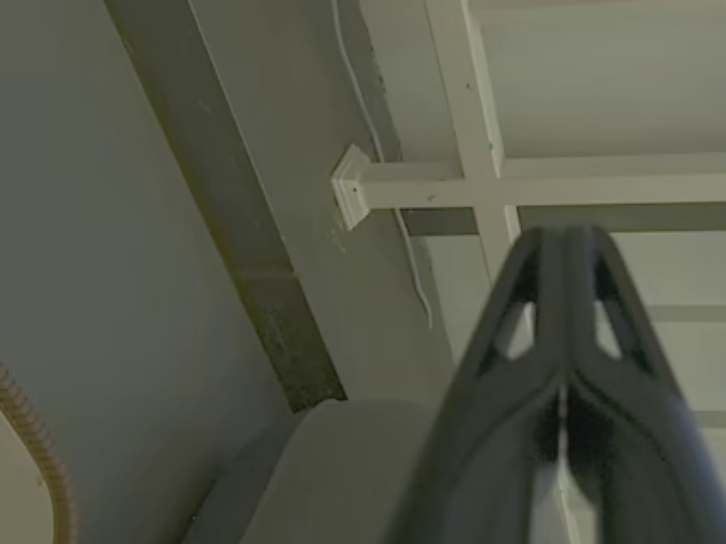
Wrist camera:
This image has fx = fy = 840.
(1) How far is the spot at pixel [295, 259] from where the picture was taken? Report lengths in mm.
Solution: 861
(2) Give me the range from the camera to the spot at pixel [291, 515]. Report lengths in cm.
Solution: 72
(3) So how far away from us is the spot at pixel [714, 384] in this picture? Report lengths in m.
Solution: 1.26
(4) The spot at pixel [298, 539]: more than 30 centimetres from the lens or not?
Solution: Yes
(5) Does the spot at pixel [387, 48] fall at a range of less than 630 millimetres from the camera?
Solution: No
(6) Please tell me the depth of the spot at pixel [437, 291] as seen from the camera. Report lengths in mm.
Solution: 1286
